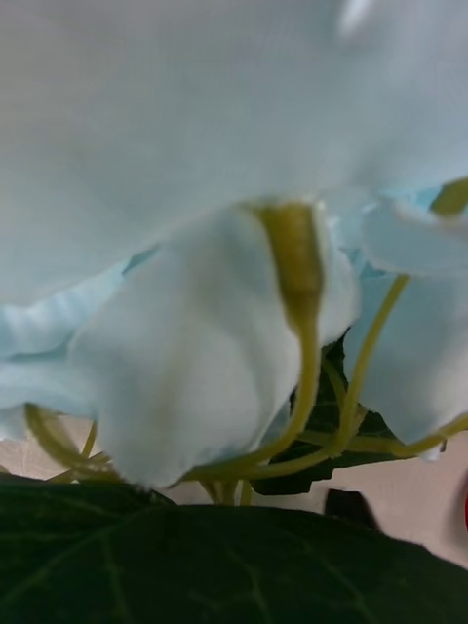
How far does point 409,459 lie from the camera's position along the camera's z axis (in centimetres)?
11.5

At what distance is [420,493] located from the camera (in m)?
0.12

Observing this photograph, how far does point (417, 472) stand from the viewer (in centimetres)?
11.6

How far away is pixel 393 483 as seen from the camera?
11.5 centimetres

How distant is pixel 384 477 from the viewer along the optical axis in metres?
0.12

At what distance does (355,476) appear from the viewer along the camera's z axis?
0.12m

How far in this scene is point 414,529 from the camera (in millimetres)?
117
